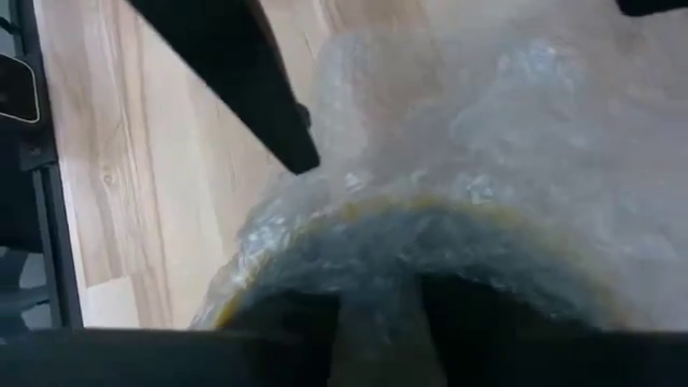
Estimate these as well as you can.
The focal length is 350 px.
Give me the depth of the plastic bag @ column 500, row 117.
[a] 10.3 cm
[b] 18.1 cm
b

Would you say the plastic bag is left or right of the gripper?
[a] left
[b] right
b

Report the plastic bag's offset above or below the gripper's aim line in the gripper frame.
[a] down by 3.0 cm
[b] up by 3.0 cm
b

